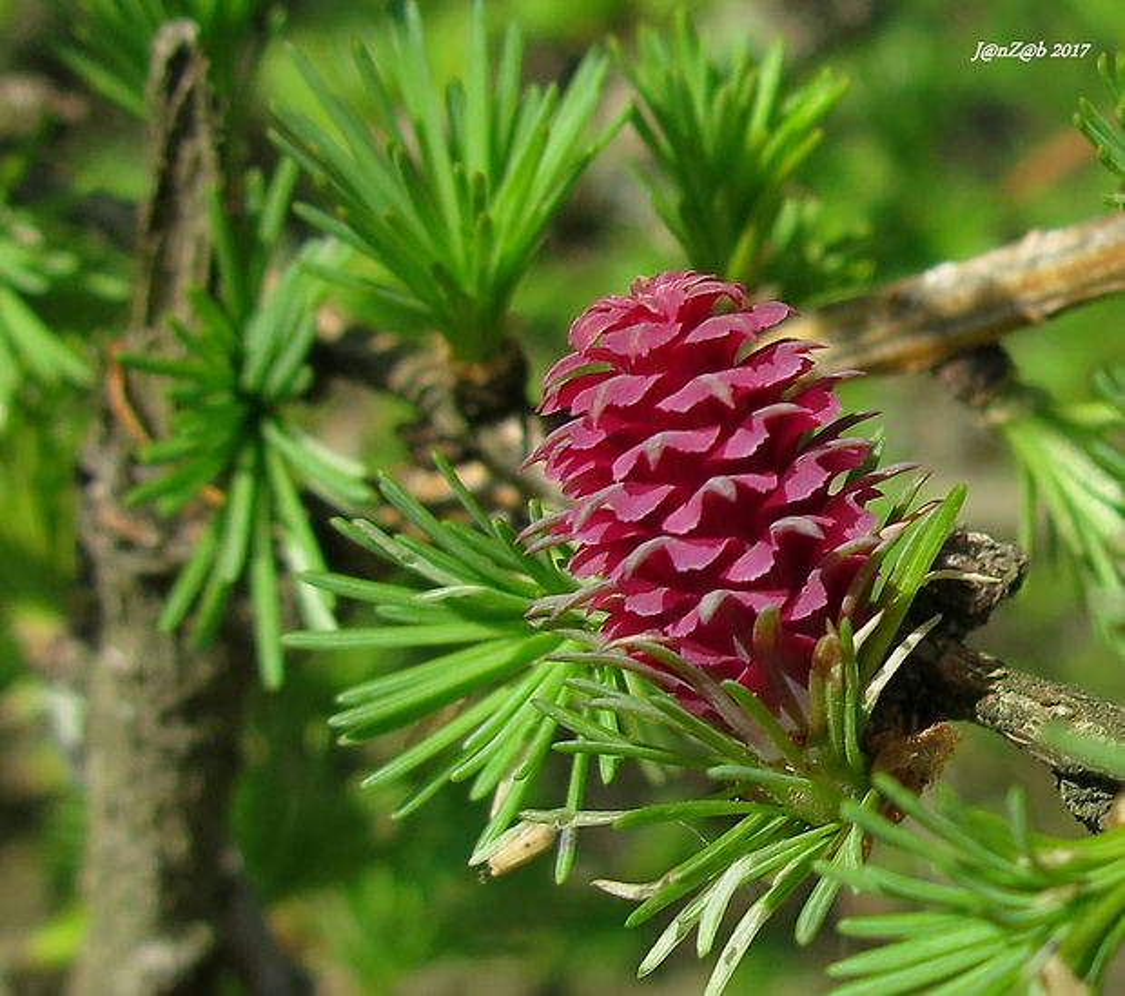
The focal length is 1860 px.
Q1. Wider than 29 millimeters? I mean the pink larch cone. Reply YES or NO.
A1. NO

Q2. If I'm looking through this camera, how far away is the pink larch cone? A rough figure will do.
A2. 95 millimeters

